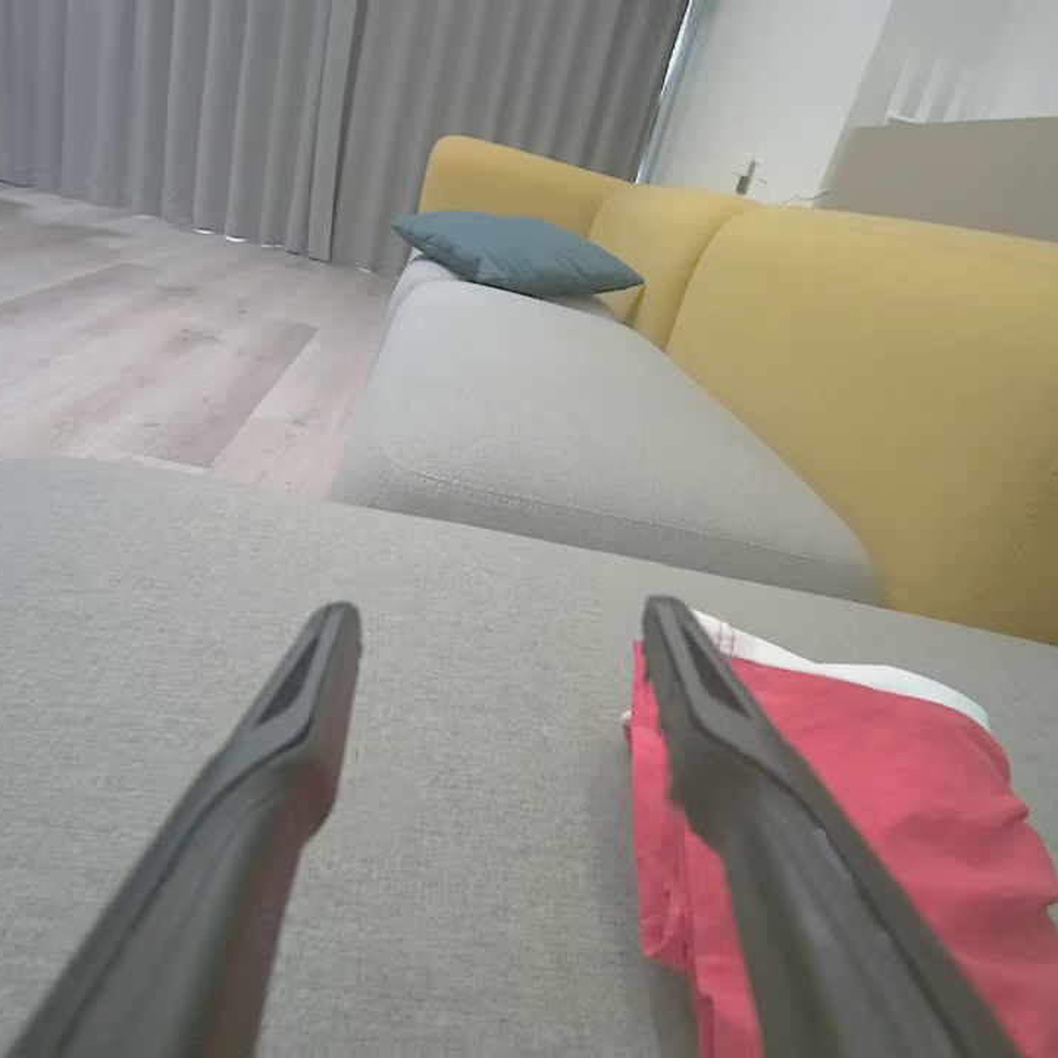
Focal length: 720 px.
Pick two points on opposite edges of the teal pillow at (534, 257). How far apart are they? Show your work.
Real size ≈ 63.0 cm
Edges: (394, 224), (639, 282)
Apparent size = √((639 − 394)² + (282 − 224)²) = 252 px
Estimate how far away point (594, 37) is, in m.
3.156
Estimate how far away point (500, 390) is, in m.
0.812
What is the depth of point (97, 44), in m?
3.037
